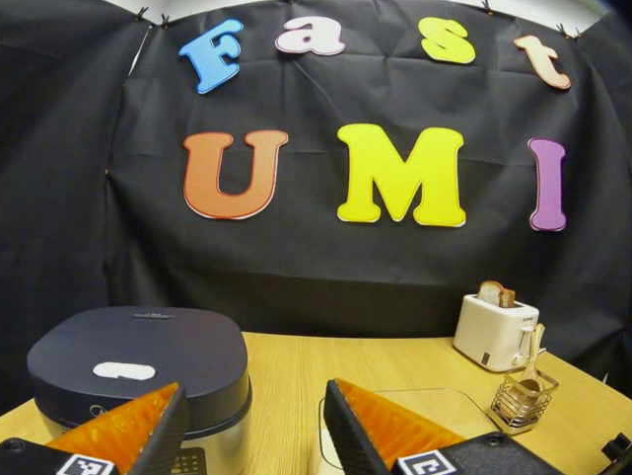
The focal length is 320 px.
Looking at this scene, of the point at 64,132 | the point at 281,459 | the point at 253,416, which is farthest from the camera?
the point at 64,132

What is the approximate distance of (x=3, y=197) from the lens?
0.524m

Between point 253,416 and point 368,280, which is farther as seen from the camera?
point 368,280

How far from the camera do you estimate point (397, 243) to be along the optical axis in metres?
0.757

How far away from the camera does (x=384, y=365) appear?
0.588m

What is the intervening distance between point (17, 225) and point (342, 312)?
0.952 m

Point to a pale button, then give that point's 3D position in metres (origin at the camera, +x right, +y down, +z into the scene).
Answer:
[123, 370], at (-0.133, 0.108, 0.171)

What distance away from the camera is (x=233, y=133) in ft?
2.695

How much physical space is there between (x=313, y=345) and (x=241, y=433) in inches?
20.45

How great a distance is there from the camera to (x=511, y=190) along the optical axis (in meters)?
0.687

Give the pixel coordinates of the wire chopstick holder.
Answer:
(523, 398)

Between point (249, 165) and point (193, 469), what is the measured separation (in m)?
0.781

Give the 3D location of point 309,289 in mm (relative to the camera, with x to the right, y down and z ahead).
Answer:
(-16, 150, 784)

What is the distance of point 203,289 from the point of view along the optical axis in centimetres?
80.7

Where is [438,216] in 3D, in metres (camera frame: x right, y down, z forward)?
(0.306, -0.060, 0.736)

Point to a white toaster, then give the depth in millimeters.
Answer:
[495,329], 535 millimeters

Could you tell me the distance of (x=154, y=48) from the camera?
85.2 cm

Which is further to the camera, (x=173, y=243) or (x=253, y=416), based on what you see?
(x=173, y=243)

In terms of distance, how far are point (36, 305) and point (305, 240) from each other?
2.681 feet

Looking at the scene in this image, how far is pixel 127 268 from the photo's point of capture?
2.734 feet
